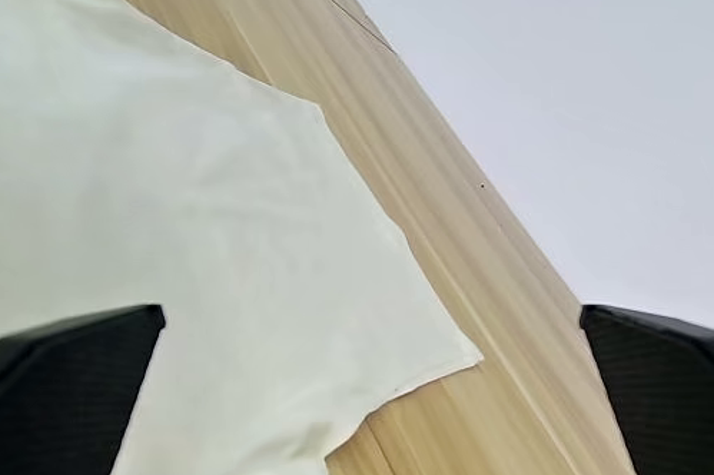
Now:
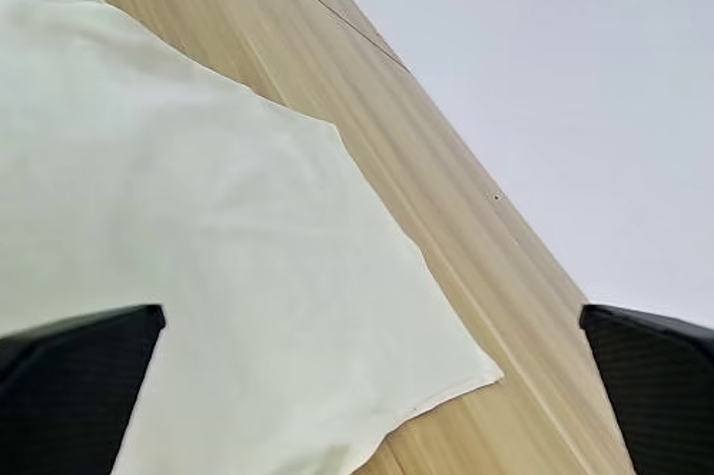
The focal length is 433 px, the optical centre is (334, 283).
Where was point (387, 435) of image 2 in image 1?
[367, 416]
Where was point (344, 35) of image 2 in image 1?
[331, 15]
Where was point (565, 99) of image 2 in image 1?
[552, 86]
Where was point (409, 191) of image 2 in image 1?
[395, 174]
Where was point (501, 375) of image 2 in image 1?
[481, 358]
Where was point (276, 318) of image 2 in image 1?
[255, 298]
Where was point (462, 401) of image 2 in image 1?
[442, 383]
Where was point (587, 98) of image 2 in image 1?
[573, 84]
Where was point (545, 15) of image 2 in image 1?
out of view
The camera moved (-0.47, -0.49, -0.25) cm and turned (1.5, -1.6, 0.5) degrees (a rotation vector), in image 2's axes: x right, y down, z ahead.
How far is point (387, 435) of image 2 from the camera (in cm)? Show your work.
Match in image 1: (367, 416)
Lens distortion: small
Without the rotation = (367, 416) rotated by (-1.5, 1.6, -0.5) degrees = (381, 429)
Shift in x = 381 - 387 = -6 px, too small to triangulate
Depth ≈ 24.7 cm
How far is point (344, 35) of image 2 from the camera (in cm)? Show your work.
Match in image 1: (331, 15)
Lens distortion: small
Without the rotation = (331, 15) rotated by (-1.5, 1.6, -0.5) degrees = (341, 30)
Shift in y = 30 - 35 = -5 px, too small to triangulate
Depth ≈ 61.4 cm
